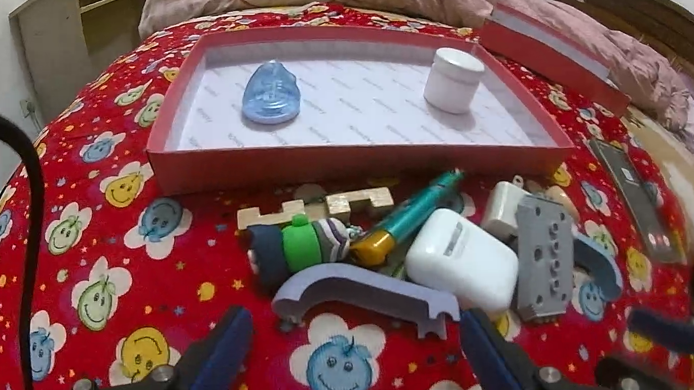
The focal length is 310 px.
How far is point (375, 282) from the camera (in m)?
0.124
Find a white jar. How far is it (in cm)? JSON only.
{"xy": [453, 79], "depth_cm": 20.9}
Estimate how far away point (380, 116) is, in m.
0.216
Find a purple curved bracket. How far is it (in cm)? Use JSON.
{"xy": [367, 291], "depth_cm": 12.6}
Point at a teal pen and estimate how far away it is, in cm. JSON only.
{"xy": [413, 215], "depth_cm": 14.4}
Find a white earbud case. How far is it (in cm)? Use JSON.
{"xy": [461, 261], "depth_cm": 13.1}
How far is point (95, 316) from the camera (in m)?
0.109
